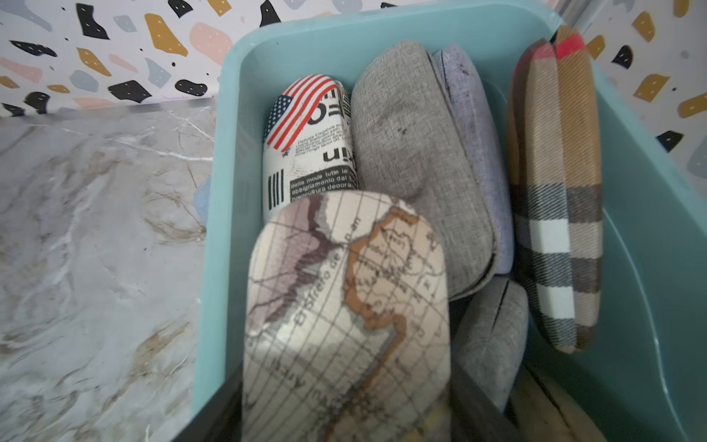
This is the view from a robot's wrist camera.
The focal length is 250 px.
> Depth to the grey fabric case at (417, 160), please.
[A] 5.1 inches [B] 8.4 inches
A
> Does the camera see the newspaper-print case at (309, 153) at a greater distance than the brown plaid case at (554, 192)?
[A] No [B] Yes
B
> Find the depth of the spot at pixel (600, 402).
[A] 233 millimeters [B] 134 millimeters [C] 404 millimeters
B
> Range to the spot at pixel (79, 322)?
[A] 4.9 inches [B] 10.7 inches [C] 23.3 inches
B
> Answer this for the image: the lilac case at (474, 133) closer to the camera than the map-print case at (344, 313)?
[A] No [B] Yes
A
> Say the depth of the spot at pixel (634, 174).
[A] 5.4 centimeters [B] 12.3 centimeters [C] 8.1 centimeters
B
